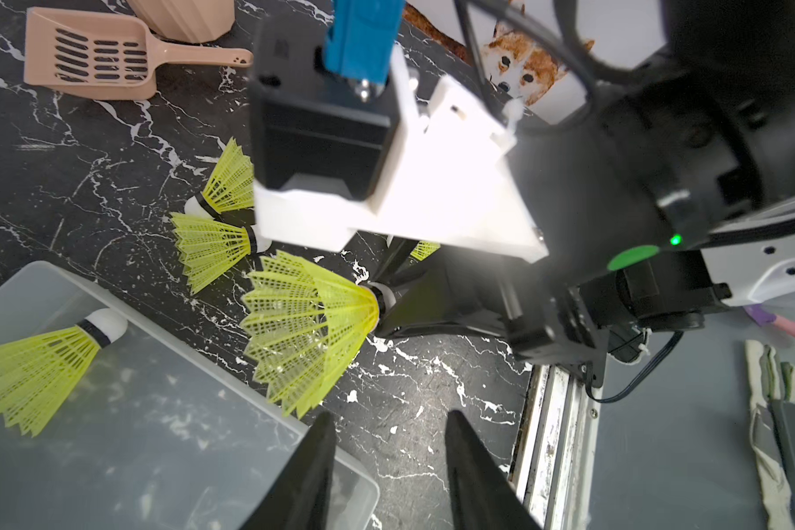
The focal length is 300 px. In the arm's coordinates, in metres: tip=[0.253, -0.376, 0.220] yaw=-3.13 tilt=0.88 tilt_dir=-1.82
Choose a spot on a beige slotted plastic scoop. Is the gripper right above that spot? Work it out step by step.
Beige slotted plastic scoop: at (88, 60)
Where the gripper would land: (326, 397)
Error right in the picture ~ -0.265 m
Error up in the picture ~ 0.301 m
Picture right, in the arm's axes = (cos(yaw), sin(yaw)) = (cos(-3.13), sin(-3.13)) = (-1.000, -0.012)
Picture up, in the arm's axes = (-sin(yaw), cos(yaw)) = (0.012, -1.000)
Move = error right * picture right + error up * picture up = -0.265 * (-1.000, -0.012) + 0.301 * (0.012, -1.000) = (0.269, -0.298) m
Goal = tip + move = (0.253, -0.376) + (0.269, -0.298) = (0.522, -0.674) m
Distance to move = sqrt(0.269**2 + (-0.298)**2) = 0.401 m
Lined up (within 0.02 m)? 0.401 >= 0.02, so no
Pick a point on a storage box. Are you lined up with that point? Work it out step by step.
Storage box: at (162, 441)
Where the gripper would land: (326, 397)
Error right in the picture ~ -0.126 m
Error up in the picture ~ -0.029 m
Picture right, in the arm's axes = (cos(yaw), sin(yaw)) = (cos(-3.13), sin(-3.13)) = (-1.000, -0.012)
Picture up, in the arm's axes = (-sin(yaw), cos(yaw)) = (0.012, -1.000)
Move = error right * picture right + error up * picture up = -0.126 * (-1.000, -0.012) + (-0.029) * (0.012, -1.000) = (0.126, 0.031) m
Goal = tip + move = (0.253, -0.376) + (0.126, 0.031) = (0.379, -0.345) m
Distance to move = sqrt(0.126**2 + 0.031**2) = 0.130 m
Lined up (within 0.02 m)? 0.130 >= 0.02, so no
